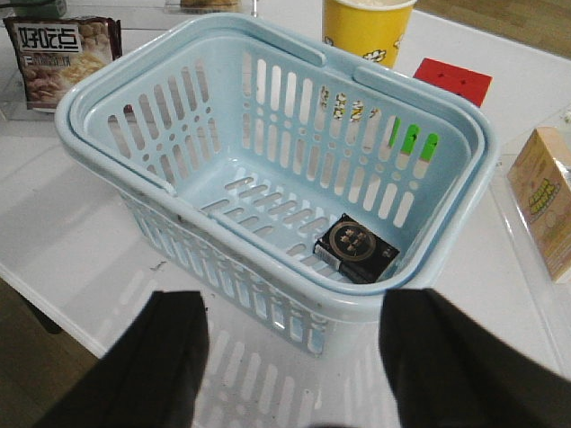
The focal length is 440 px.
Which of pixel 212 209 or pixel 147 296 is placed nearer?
pixel 147 296

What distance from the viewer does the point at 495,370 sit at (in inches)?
3.03

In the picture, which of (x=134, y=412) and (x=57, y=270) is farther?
(x=57, y=270)

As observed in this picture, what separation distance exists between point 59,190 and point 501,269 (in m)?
0.52

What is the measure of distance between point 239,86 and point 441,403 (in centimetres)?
44.9

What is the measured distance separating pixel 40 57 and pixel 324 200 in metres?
0.40

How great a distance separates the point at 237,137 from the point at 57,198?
0.740 ft

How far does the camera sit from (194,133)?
0.49 metres

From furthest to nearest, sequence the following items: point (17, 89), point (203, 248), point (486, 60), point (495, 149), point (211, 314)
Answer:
point (486, 60) > point (17, 89) > point (211, 314) > point (203, 248) > point (495, 149)

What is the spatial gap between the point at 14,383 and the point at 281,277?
118.5cm

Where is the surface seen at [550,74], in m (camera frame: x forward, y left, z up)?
(0.719, -0.429, 0.226)

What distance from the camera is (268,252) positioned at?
273 millimetres

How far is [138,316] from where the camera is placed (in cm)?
10.2

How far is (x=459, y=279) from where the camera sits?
1.574 ft

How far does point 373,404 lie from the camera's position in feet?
1.31

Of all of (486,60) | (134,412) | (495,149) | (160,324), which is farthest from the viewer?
(486,60)

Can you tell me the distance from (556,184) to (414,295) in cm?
44.2

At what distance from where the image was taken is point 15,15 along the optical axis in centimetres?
55.9

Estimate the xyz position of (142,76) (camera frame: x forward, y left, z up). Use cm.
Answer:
(39.9, 12.9, 12.4)

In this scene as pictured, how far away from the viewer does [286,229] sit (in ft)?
1.65

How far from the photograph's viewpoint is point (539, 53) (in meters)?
0.75

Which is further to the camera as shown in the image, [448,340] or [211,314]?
[211,314]

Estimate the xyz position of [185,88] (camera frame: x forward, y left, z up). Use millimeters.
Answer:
(489, 111, 139)
